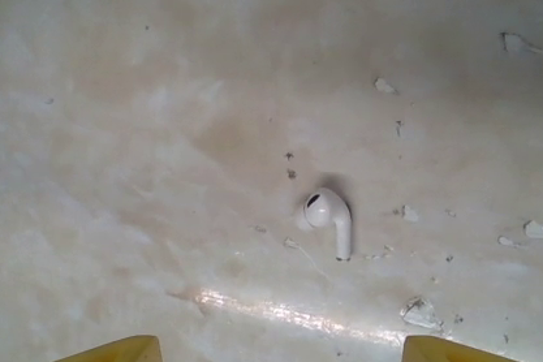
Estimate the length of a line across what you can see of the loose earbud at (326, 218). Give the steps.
True size ≈ 2.5 cm
Endpoints: (307, 201), (350, 238)
Size in pixels = √((350 − 307)² + (238 − 201)²) = 57 px
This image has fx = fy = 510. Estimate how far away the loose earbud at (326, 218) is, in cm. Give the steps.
Distance from the camera = focal length × true size ÷ size in pixels = 510 × 2.5 ÷ 57 = 22.4 cm
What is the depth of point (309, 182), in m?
0.228
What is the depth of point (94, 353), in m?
0.082
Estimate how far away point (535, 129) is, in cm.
19.5
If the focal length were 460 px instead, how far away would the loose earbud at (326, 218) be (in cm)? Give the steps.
Distance from the camera = focal length × true size ÷ size in pixels = 460 × 2.5 ÷ 57 = 20.2 cm
